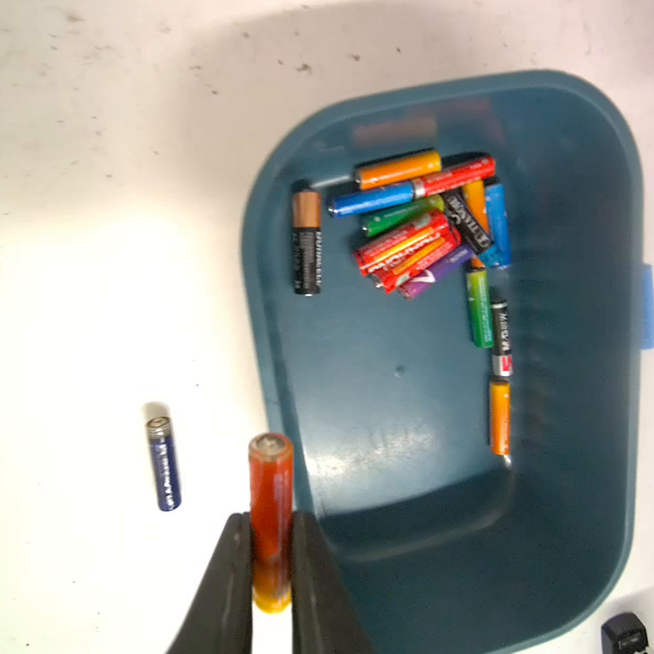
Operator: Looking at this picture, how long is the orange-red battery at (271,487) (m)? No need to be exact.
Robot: Around 0.04 m long.
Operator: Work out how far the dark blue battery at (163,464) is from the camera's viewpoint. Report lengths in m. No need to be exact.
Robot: 0.20 m from the camera.
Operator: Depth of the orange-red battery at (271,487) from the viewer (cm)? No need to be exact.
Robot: About 8 cm from the camera.
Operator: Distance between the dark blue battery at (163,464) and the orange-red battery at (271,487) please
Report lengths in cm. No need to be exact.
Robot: 14 cm
